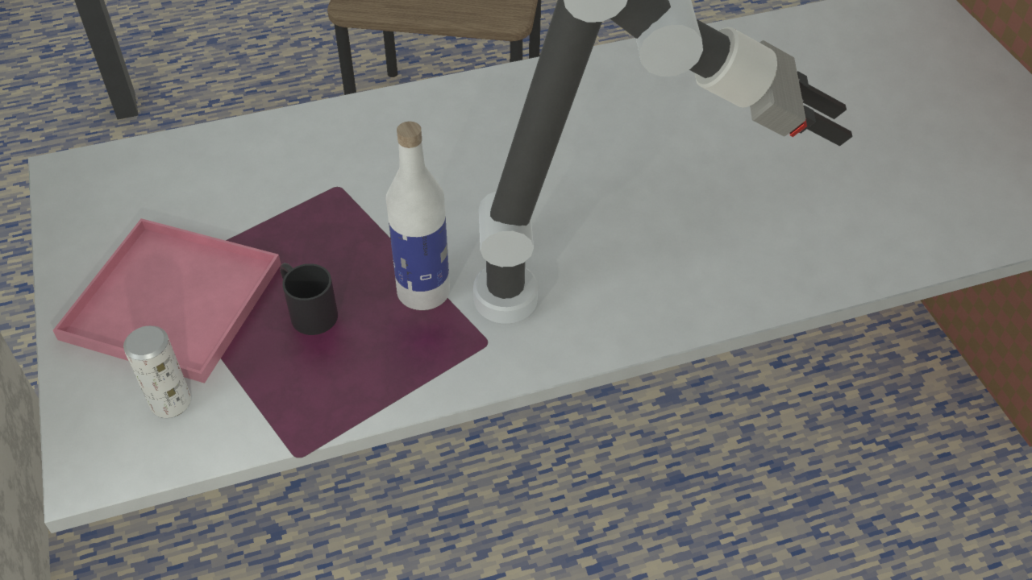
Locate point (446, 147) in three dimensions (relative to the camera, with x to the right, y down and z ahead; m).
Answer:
(-0.113, -0.231, 1.724)

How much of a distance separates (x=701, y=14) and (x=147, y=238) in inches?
76.55

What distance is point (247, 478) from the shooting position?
1.351 metres

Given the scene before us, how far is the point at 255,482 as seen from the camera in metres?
2.038

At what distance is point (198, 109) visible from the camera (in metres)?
2.752

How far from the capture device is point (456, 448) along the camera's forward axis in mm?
2092

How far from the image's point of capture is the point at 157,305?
1500mm

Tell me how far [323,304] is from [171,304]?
23.6 centimetres

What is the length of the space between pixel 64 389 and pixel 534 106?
73.0 cm

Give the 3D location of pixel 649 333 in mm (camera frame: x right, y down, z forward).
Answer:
(185, 61, 1478)

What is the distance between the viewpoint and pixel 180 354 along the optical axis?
144.5 centimetres

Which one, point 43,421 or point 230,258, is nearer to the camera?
point 43,421

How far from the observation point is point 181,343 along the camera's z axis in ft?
4.779

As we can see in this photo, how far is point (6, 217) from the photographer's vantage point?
2.495 meters

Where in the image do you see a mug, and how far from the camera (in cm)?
(312, 309), 143.1 cm

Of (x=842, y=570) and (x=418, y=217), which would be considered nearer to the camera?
(x=418, y=217)

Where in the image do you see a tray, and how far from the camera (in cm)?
[171,295], 151.3 cm

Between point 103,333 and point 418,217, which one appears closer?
point 418,217

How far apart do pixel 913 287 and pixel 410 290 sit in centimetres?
72.3
